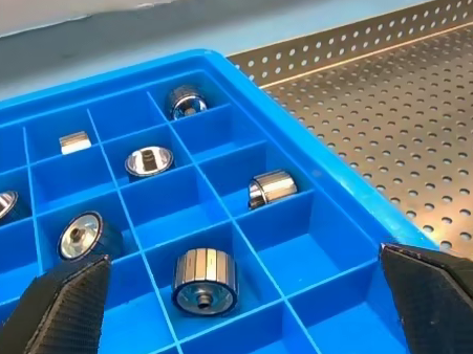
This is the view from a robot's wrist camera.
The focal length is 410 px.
Operator: Does the metal roller @ (206, 290) measure less than 10 mm from side to side?
Robot: No.
Operator: what is distance of the metal roller @ (206, 290) to the camera
Answer in millimetres.
Robot: 197
